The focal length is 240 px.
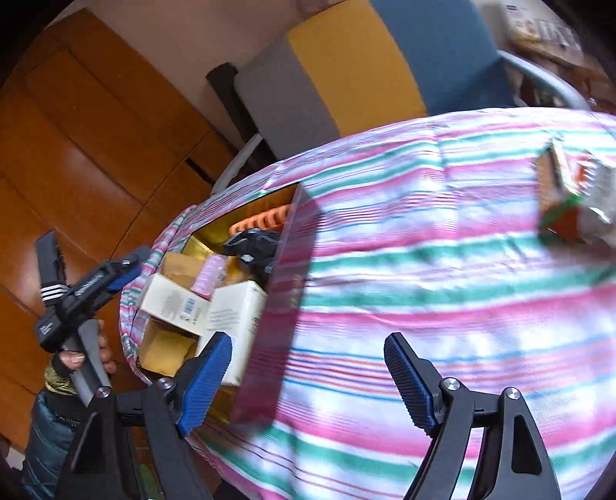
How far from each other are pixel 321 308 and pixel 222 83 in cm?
130.7

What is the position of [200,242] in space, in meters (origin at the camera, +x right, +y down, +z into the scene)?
(-0.211, -0.054, 0.431)

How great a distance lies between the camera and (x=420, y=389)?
68mm

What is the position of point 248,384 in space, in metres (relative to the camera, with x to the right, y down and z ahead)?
(-0.045, 0.088, 0.163)

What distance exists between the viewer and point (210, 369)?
83mm

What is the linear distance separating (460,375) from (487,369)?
2.1cm

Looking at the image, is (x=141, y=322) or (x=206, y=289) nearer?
(x=206, y=289)

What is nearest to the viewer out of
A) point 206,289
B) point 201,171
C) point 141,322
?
point 206,289

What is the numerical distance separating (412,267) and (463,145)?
20.1cm

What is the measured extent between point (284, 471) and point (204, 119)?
1787 mm

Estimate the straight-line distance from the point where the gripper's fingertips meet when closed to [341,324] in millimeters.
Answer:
80

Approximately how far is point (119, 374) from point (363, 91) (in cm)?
162.0

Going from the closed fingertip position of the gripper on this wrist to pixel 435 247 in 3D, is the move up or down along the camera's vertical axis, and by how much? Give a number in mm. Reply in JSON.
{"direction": "up", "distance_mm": 57}

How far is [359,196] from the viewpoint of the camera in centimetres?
29.0

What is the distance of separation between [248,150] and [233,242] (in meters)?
0.873

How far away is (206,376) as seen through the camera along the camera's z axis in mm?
78

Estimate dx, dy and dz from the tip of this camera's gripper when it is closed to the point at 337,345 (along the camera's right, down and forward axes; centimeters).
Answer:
(2.4, 2.7, 6.4)

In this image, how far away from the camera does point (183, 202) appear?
1178 millimetres

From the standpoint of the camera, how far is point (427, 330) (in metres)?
0.157

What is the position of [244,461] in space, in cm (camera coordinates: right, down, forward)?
(-5.9, 18.0, 16.3)

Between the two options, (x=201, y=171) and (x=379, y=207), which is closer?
(x=379, y=207)

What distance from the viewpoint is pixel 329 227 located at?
287mm

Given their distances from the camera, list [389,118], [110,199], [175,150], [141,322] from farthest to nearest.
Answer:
[175,150] > [110,199] > [389,118] > [141,322]

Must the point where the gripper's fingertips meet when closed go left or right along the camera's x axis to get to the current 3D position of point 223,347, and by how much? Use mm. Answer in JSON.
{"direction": "left", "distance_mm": 38}

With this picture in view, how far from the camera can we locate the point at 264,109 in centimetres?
90.5

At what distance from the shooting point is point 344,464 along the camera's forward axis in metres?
0.127

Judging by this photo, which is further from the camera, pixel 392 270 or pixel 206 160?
pixel 206 160
